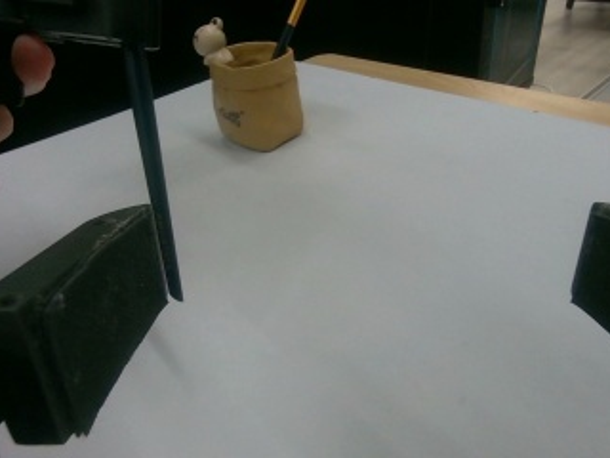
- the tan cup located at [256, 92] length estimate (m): 0.104
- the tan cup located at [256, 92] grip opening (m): 0.074
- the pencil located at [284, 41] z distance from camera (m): 0.357
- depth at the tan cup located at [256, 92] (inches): 13.5
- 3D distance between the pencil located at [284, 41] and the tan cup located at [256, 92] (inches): 2.2
